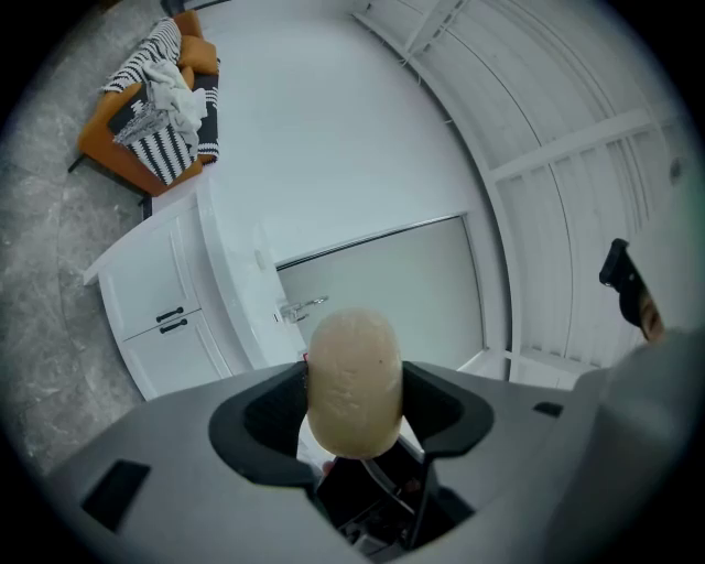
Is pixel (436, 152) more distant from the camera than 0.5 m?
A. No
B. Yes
B. Yes
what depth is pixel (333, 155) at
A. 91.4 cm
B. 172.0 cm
A. 91.4 cm
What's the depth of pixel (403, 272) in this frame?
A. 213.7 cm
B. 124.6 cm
B. 124.6 cm
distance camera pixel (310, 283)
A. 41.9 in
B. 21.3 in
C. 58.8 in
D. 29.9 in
A. 41.9 in
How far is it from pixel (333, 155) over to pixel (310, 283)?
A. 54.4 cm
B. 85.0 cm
B. 85.0 cm
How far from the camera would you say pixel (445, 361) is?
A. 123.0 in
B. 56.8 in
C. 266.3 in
B. 56.8 in
